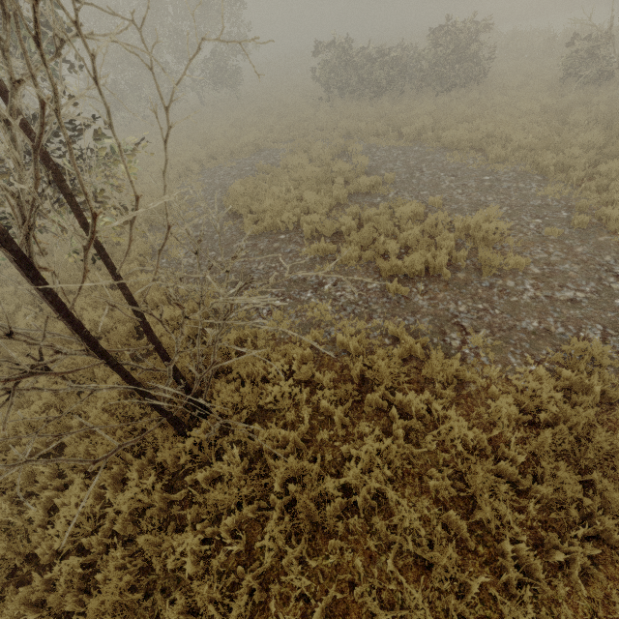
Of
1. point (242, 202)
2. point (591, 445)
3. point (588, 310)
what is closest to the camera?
point (591, 445)

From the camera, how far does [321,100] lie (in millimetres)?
20797

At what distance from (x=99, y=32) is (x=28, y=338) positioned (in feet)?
93.4

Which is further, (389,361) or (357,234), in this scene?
(357,234)

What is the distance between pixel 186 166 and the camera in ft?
51.6

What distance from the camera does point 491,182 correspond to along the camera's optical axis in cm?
996

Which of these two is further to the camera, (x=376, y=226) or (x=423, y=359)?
(x=376, y=226)

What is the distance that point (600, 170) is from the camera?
8.51 meters

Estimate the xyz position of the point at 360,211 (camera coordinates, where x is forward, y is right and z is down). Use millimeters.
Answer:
(9211, 1511, -2922)

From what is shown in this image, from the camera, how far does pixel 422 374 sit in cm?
523

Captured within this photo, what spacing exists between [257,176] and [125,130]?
60.3ft

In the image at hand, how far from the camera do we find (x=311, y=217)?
9156 millimetres

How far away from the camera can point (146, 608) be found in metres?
3.57

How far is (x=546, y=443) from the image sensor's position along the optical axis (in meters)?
3.89

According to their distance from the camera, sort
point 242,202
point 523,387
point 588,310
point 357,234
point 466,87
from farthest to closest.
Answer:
point 466,87 → point 242,202 → point 357,234 → point 588,310 → point 523,387

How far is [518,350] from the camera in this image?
533cm

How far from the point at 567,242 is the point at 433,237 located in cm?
292

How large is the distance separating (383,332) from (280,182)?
8.24m

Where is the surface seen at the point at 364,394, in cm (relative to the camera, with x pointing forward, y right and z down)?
(516, 91, 141)

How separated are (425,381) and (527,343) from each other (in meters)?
1.99

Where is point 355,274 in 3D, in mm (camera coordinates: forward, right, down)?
(7527, 1117, -859)

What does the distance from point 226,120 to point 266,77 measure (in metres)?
17.4
